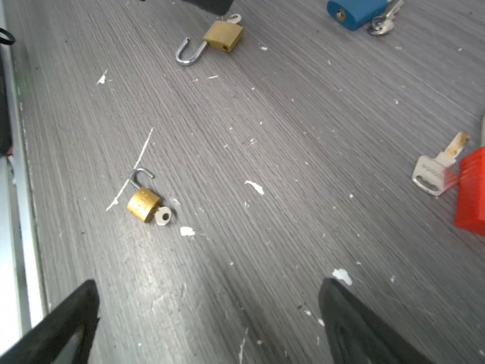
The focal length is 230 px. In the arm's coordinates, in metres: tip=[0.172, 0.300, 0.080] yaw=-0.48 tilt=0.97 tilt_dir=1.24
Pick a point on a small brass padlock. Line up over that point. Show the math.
Small brass padlock: pixel (144, 205)
Spot straight below the gripper: (232, 290)
Gap right in the picture ≈ -0.065 m
Gap up in the picture ≈ 0.055 m
Picture right, in the arm's axes = (cos(yaw), sin(yaw)) = (cos(-0.48), sin(-0.48)) = (0.887, -0.462)
Picture up, in the arm's axes = (-sin(yaw), cos(yaw)) = (0.462, 0.887)
Move = gap right × picture right + gap up × picture up = -0.065 × (0.887, -0.462) + 0.055 × (0.462, 0.887) = (-0.032, 0.079) m
Target = tip + move = (0.172, 0.300) + (-0.032, 0.079) = (0.140, 0.379) m
Length of the move = √((-0.032)² + 0.079²) = 0.085 m
Lined up before moving (within 0.02 m)? 0.085 ≥ 0.02, so no
